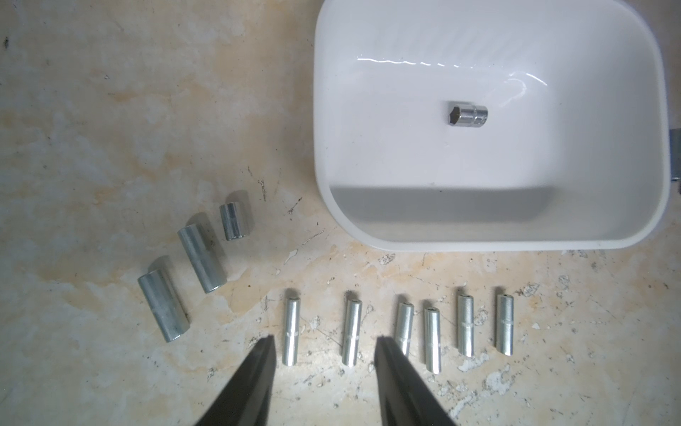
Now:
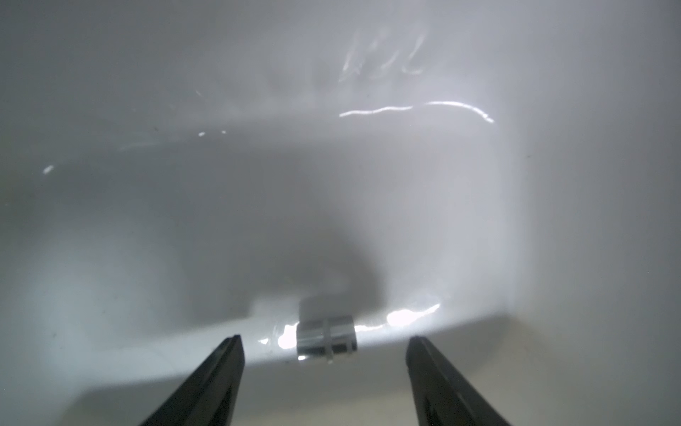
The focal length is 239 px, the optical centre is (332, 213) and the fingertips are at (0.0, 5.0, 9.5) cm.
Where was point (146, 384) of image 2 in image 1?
[367, 188]
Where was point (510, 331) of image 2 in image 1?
[554, 195]
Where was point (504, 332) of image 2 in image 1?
[551, 195]
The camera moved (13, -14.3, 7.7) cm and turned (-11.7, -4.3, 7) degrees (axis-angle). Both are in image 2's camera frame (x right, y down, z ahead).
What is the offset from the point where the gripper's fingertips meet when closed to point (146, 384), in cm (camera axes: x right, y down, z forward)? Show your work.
Same point in image 1: (367, 188)
Lens distortion: small
Without the rotation = (367, 188) rotated by (11.7, 4.3, -7) degrees = (381, 131)
Parallax in y = 131 - 384 = -253 px
Pixels from centre = 131 - 213 = -82 px
Depth = (focal length · move down - pixels from centre · move ahead) / parallax = (239 · (-14.3) - (-82) · 7.7) / (-253) = (-3417.7 - (-631.4)) / (-253) = -2786.3 / (-253) = 11.0 cm
Right of the camera ≈ -8.6 cm
Down from the camera ≈ 7.4 cm
Offset = (right, down, depth) - fingertips = (-8.6, 7.4, 11.0) - (0.0, 5.0, 9.5) = (-8.6, 2.4, 1.5) cm
Would the fingertips close on that exact spot? no
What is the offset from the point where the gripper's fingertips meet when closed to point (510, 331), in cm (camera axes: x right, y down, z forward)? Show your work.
Same point in image 1: (554, 195)
Lens distortion: small
Without the rotation = (554, 195) rotated by (11.7, 4.3, -7) degrees = (596, 109)
Parallax in y = 109 - 331 = -222 px
Pixels from centre = 109 - 213 = -104 px
Depth = (focal length · move down - pixels from centre · move ahead) / parallax = (239 · (-14.3) - (-104) · 7.7) / (-222) = (-3417.7 - (-800.8)) / (-222) = -2616.9 / (-222) = 11.8 cm
Right of the camera ≈ 8.9 cm
Down from the camera ≈ 5.5 cm
Offset = (right, down, depth) - fingertips = (8.9, 5.5, 11.8) - (0.0, 5.0, 9.5) = (8.9, 0.5, 2.3) cm
Would the fingertips close on that exact spot? no
